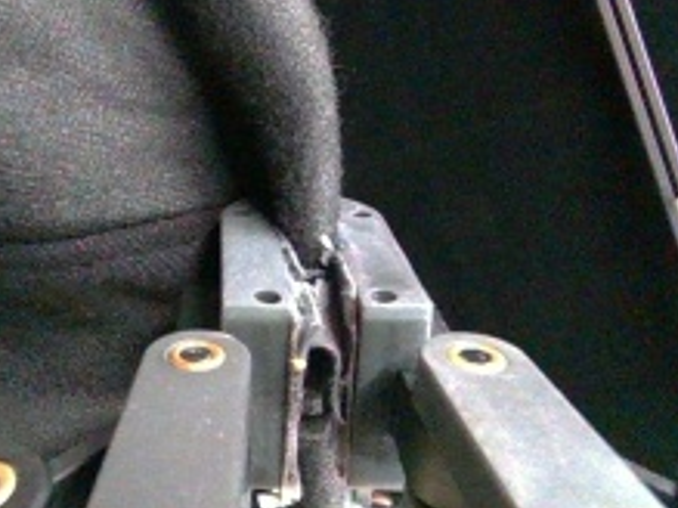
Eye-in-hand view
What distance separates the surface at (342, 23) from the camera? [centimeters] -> 106.2 centimeters
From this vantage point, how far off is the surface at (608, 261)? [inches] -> 42.0 inches
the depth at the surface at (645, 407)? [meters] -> 1.119 meters
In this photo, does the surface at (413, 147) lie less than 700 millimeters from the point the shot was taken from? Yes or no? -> No
